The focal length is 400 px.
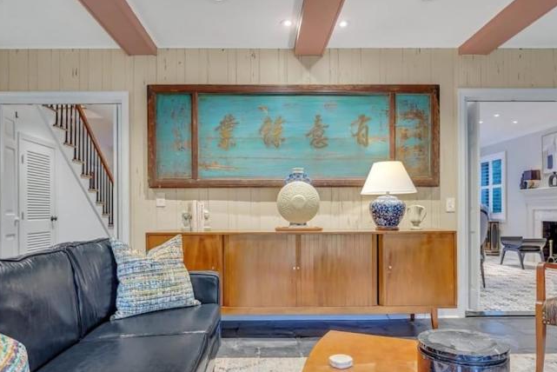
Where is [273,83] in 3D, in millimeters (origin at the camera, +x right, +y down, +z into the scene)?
(-50, -888, 3550)

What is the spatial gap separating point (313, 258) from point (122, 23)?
2.21 m

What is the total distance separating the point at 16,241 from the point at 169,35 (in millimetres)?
2545

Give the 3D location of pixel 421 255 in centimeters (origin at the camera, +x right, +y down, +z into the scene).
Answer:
(109, 54, 305)

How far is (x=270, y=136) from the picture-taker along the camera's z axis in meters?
3.50

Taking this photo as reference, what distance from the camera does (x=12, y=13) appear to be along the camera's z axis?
9.50 ft

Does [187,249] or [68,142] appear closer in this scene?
[187,249]

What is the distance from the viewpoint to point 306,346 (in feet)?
9.15

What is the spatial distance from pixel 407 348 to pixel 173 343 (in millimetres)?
1004

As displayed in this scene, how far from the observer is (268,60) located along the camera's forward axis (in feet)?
11.7

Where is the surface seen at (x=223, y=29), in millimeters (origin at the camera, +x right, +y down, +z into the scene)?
(-439, -1229, 3225)

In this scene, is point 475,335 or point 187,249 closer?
point 475,335

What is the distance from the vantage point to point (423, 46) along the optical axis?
3611mm

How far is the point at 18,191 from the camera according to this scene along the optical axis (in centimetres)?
398

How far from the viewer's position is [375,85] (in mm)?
3560

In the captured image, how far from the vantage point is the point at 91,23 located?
308 cm

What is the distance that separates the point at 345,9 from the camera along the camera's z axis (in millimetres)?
2928

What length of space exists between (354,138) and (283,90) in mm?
749

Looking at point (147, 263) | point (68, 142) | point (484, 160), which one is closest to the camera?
point (147, 263)

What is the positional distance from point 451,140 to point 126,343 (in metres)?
3.12

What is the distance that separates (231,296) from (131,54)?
2261 millimetres

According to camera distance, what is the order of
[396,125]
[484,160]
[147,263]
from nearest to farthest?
[147,263] < [396,125] < [484,160]

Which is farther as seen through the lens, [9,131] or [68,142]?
[68,142]
